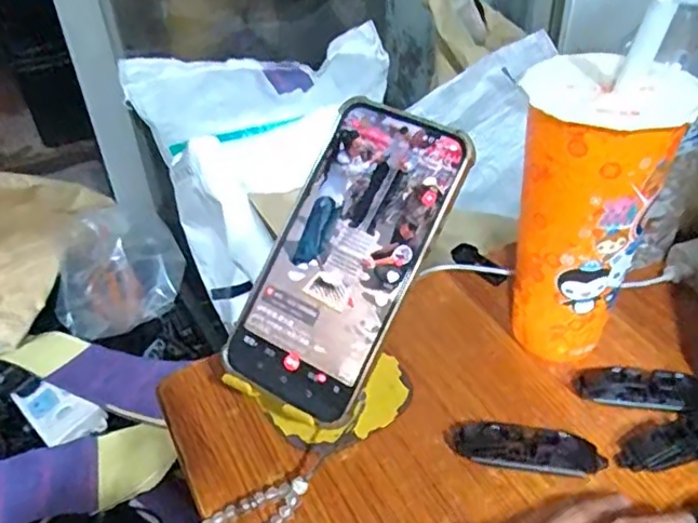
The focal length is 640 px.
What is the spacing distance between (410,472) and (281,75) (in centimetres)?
81.4

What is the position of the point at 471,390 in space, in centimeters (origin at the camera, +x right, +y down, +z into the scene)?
(7.8, 8.2, 40.5)

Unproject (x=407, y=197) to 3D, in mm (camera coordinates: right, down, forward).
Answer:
(31, -34, 338)

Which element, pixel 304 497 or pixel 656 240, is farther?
pixel 656 240

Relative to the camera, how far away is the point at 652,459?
1.155ft

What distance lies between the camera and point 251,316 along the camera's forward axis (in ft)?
1.162

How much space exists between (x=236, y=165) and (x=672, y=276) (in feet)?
1.943

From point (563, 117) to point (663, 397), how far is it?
0.187 metres

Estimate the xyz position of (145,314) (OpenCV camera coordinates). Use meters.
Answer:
(-0.292, 0.077, 0.917)

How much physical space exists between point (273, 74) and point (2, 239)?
0.540 metres

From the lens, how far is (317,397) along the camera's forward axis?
0.333 metres

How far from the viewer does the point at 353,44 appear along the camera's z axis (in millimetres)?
1070

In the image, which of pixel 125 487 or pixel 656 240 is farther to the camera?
pixel 125 487

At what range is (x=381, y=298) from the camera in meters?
0.333

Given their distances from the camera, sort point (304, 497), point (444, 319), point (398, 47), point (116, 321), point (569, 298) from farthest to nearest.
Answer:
point (398, 47), point (116, 321), point (444, 319), point (569, 298), point (304, 497)

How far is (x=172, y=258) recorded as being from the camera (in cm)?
97.7

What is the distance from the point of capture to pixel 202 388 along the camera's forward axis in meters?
0.408

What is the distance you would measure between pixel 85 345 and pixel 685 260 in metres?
0.756

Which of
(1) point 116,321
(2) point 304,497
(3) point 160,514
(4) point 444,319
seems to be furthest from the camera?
(1) point 116,321

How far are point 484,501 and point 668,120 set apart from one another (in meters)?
0.216

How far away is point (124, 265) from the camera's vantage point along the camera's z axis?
980 millimetres

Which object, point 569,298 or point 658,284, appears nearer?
point 569,298

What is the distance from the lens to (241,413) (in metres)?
0.395
